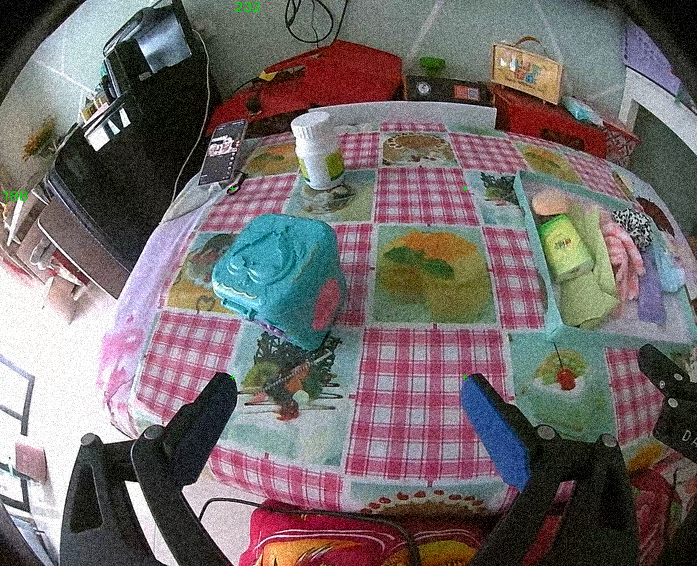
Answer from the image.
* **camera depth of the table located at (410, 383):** 195 millimeters
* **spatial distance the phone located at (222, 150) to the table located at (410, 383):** 496 millimeters
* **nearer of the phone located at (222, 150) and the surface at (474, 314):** the surface at (474, 314)
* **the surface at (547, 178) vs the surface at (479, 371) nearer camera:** the surface at (479, 371)
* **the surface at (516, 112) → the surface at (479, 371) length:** 587 millimeters
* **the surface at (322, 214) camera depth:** 314 millimeters
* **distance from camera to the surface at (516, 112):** 396 millimeters
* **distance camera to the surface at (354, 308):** 241 millimeters
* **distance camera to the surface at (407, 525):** 134 millimeters
